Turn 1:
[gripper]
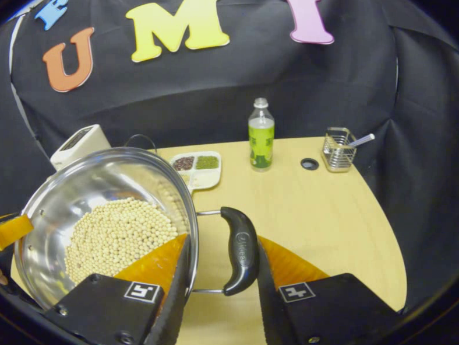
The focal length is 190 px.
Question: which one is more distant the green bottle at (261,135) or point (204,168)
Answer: Point (204,168).

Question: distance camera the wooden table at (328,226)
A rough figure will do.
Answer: 36 centimeters.

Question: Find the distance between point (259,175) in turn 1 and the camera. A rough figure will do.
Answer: 50 centimeters.

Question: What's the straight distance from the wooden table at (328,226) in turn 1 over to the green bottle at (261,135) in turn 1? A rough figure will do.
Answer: 28 centimeters.

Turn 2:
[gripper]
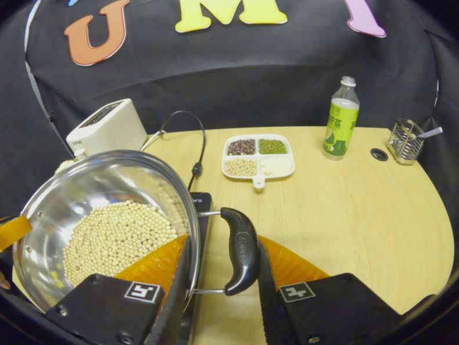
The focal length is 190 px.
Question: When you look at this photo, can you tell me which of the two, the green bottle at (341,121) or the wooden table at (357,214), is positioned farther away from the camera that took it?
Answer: The green bottle.

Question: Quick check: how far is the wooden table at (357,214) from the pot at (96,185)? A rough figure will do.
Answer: 44 centimeters.

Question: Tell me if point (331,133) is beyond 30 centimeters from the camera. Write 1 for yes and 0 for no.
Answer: 1

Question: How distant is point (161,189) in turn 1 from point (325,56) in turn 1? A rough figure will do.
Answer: 72 centimeters.

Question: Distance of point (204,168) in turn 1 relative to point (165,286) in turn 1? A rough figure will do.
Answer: 46 centimeters.

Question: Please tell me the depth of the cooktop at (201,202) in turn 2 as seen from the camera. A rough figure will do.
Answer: 29 centimeters.

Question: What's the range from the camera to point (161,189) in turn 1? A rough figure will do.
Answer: 21 centimeters.

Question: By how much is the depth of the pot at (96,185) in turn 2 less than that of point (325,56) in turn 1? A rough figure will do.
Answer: 27 centimeters.

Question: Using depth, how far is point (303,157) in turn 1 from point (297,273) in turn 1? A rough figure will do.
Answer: 51 centimeters.

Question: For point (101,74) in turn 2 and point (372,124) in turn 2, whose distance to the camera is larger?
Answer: Point (372,124) in turn 2.

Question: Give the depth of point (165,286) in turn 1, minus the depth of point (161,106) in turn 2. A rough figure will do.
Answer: -53 centimeters.

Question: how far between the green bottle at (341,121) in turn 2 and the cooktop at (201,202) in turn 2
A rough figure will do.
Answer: 33 centimeters.

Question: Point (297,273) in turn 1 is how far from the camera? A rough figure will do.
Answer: 9 centimeters.

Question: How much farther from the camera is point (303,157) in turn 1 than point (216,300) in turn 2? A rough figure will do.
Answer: 34 centimeters.

